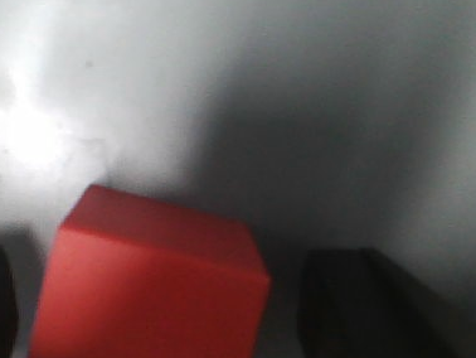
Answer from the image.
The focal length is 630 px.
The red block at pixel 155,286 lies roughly 1.9 cm from the fingertips.
